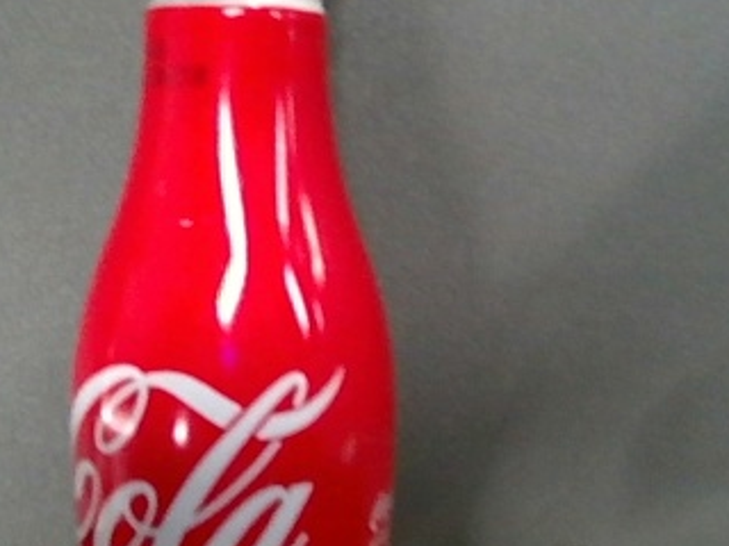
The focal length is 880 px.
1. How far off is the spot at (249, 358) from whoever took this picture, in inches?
About 5 inches
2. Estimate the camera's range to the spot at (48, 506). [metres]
About 0.18 metres
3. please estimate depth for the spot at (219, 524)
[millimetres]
About 119 millimetres
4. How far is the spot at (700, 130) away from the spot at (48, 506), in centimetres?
About 15 centimetres
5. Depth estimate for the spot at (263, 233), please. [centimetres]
About 12 centimetres
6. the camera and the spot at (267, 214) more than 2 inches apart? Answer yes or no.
Yes
